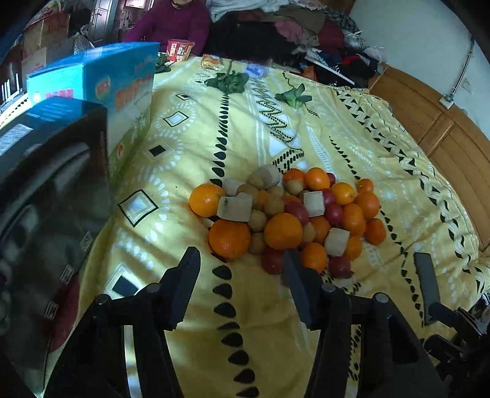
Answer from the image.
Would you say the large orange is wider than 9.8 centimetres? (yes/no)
no
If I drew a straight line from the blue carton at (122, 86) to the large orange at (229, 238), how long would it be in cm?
18.4
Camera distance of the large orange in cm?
16.7
